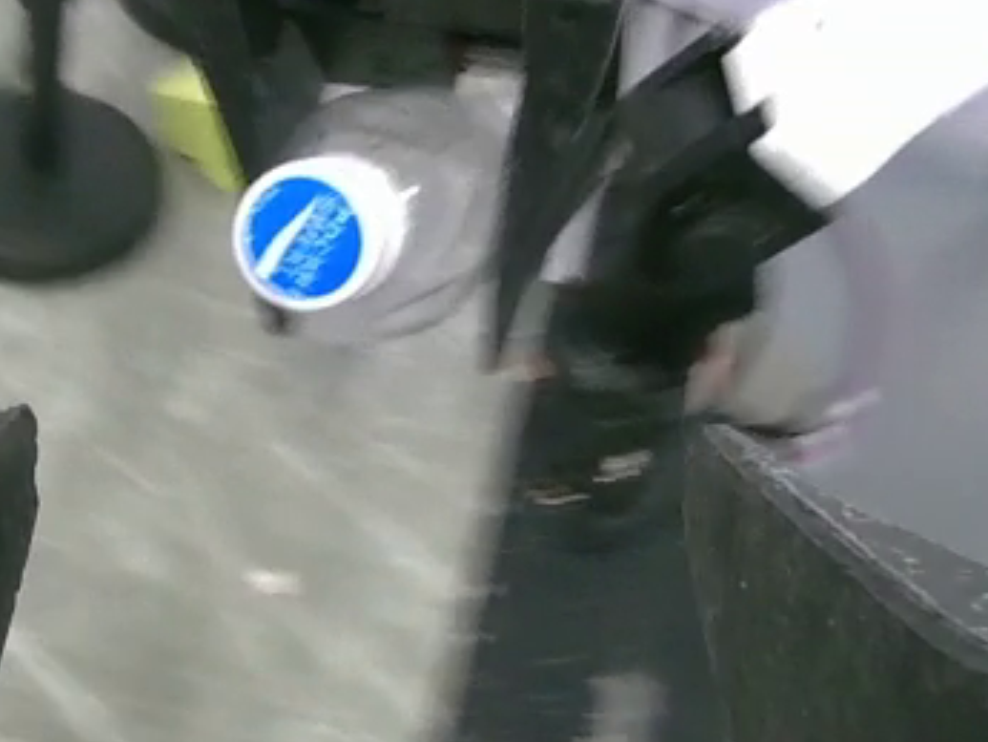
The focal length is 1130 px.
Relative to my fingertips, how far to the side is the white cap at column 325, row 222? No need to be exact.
left 1 centimetre

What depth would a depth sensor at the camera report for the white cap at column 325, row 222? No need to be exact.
22 centimetres

